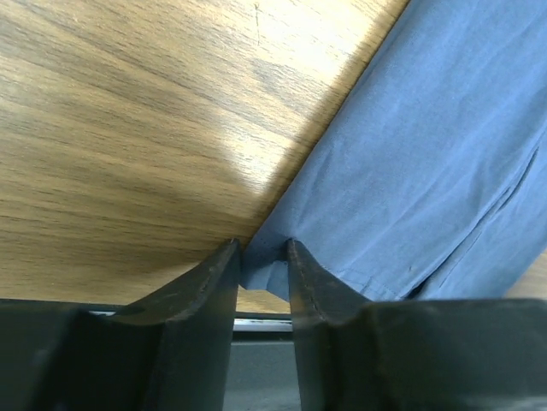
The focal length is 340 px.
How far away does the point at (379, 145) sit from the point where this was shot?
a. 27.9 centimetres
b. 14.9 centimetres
b
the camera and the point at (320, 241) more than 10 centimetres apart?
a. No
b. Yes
b
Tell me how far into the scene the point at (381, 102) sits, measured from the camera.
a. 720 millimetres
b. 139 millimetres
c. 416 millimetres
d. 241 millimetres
b
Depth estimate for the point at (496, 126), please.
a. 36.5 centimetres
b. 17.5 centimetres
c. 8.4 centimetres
b
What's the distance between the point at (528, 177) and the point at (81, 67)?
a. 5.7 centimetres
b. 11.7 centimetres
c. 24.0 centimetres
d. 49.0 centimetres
c
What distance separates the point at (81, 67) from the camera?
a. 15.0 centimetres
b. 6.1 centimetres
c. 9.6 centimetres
c
